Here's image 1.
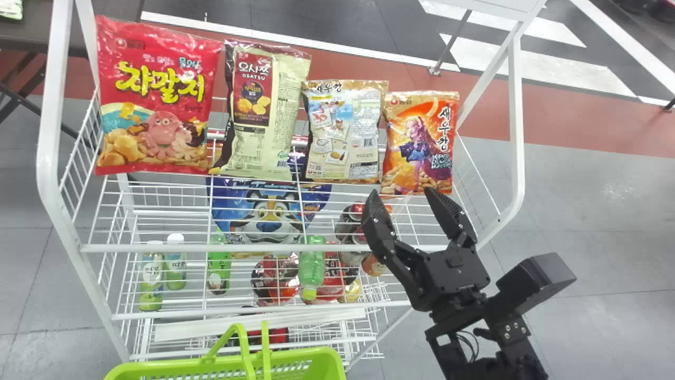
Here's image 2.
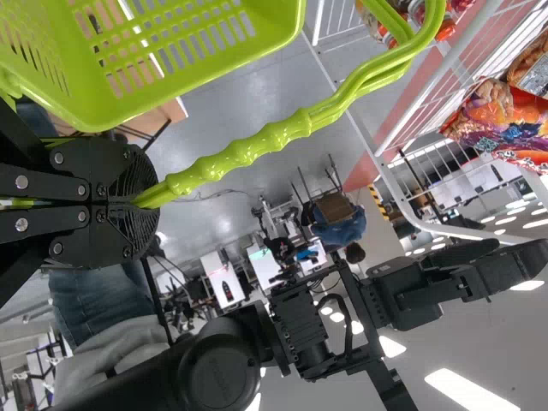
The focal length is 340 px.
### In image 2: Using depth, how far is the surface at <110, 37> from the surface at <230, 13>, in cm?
11.4

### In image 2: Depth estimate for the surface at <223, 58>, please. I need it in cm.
30.9

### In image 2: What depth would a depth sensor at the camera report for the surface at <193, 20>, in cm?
31.3

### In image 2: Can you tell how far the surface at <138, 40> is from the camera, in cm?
31.2

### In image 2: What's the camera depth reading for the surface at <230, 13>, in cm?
31.3

